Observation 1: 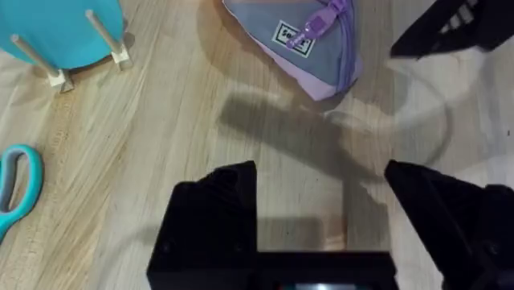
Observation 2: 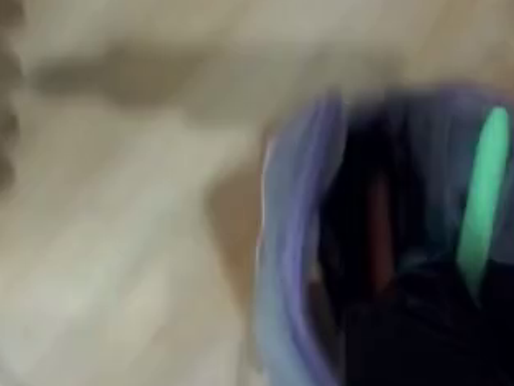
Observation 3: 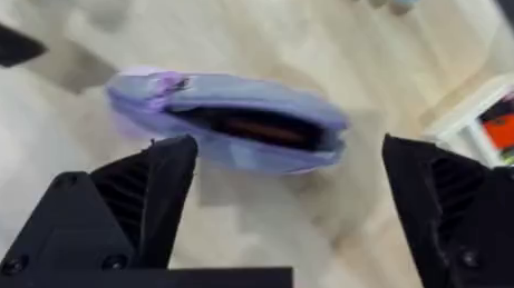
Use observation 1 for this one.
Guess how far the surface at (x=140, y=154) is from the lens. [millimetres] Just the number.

296

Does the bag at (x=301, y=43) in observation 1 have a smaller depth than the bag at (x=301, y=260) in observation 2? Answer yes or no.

no

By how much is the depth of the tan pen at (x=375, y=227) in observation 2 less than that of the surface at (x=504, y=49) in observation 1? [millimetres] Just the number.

114

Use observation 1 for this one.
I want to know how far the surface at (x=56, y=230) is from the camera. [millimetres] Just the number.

272

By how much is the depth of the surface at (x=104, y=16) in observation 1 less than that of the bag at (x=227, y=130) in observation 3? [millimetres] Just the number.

95

